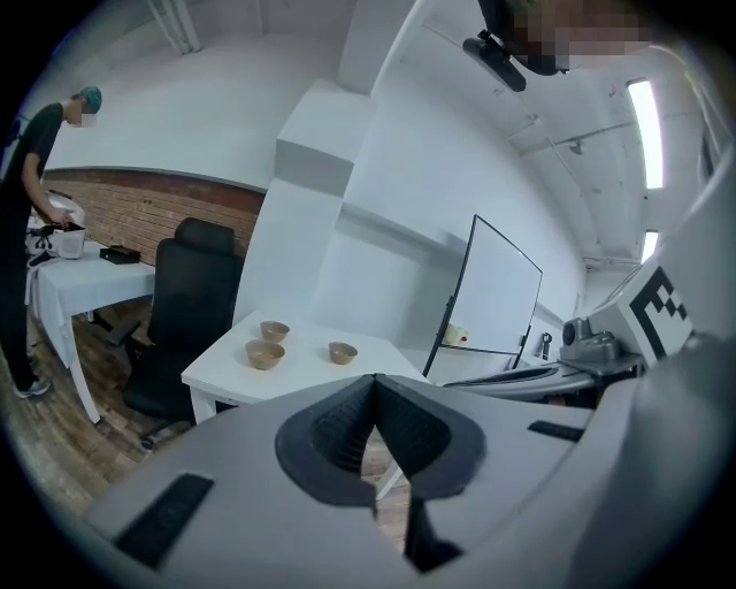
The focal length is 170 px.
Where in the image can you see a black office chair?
(185, 312)

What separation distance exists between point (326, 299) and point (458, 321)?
0.88 meters

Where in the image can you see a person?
(25, 231)

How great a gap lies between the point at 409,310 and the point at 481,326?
0.55 m

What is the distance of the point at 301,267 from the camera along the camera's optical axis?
878 millimetres

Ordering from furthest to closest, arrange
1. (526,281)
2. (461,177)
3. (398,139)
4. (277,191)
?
(526,281) > (461,177) > (398,139) > (277,191)

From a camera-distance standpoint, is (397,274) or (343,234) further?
(397,274)

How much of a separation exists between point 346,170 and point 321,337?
0.83 meters

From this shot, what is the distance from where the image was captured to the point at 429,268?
4.269 feet

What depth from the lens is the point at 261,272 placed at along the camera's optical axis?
823 millimetres

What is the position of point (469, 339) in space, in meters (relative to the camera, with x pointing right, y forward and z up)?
(0.698, 1.111, -0.348)

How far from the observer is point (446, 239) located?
1.14 m

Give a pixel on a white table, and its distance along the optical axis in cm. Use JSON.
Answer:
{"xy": [301, 372], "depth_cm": 48.4}

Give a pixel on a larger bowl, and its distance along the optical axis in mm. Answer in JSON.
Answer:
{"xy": [262, 356], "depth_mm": 455}

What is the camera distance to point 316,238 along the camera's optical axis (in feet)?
2.89

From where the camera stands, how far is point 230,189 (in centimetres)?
84.6

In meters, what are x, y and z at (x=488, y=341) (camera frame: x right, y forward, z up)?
(0.920, 1.189, -0.396)

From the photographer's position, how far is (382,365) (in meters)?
0.71

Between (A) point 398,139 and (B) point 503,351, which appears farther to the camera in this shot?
(B) point 503,351

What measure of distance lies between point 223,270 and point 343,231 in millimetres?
762

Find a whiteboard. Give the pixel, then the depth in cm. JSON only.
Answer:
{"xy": [495, 293], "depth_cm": 114.1}

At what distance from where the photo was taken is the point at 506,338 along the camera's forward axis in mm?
1280
